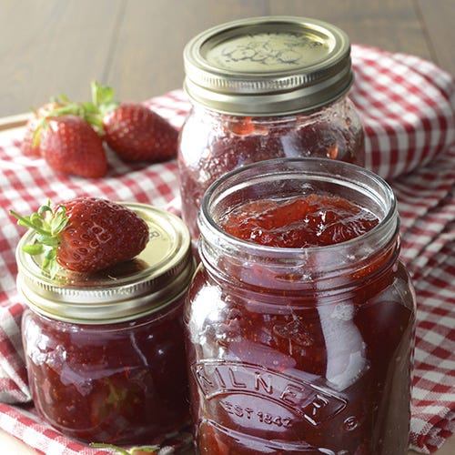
- the fresh strawberry at column 85, row 234 width estimate (m): 0.03
- length (the fresh strawberry at column 85, row 234) (m): 0.05
- the small jam jar at column 111, row 339 breadth (m): 0.07
- the jar lid on small jar at column 113, row 281 len (m): 0.08
